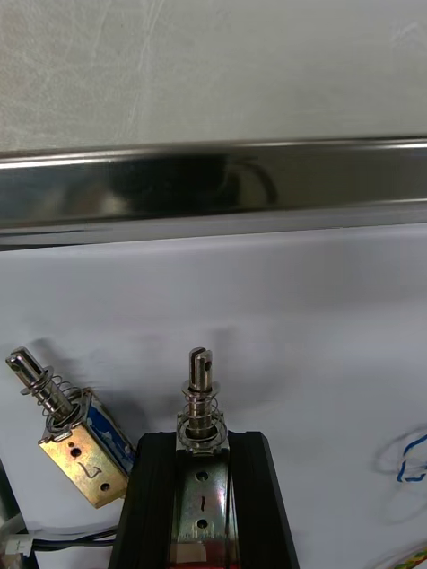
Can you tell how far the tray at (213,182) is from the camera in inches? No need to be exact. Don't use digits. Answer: Two inches.
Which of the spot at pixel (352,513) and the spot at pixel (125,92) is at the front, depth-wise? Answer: The spot at pixel (125,92).
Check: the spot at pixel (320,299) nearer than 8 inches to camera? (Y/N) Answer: Y.
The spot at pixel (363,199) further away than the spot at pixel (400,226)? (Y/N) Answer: N.
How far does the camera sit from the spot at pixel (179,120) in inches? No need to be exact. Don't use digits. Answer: Three inches.
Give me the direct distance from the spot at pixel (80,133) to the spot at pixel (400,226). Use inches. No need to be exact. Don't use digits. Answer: Three inches.
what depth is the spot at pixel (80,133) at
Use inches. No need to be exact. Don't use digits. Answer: Three inches.
